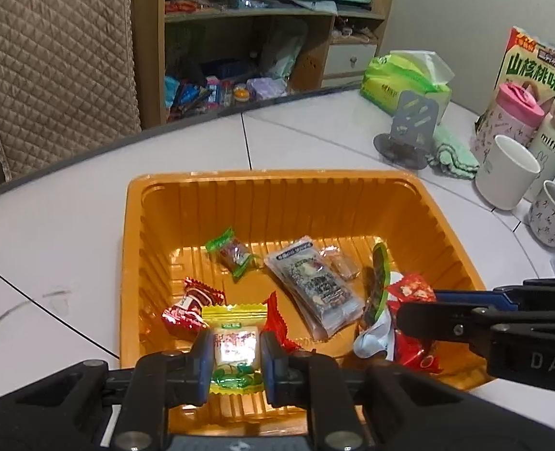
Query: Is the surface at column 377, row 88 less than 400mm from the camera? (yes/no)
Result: No
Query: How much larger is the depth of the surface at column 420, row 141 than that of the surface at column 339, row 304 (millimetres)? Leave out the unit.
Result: 185
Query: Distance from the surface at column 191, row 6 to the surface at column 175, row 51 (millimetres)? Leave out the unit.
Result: 392
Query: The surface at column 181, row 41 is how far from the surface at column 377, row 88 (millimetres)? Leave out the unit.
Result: 868
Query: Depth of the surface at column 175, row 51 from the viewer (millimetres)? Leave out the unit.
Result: 1144
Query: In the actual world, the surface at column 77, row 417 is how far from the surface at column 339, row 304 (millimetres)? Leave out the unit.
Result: 239
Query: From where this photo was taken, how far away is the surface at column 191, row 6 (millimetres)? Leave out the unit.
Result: 784
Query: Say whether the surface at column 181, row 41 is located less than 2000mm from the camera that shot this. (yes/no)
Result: Yes
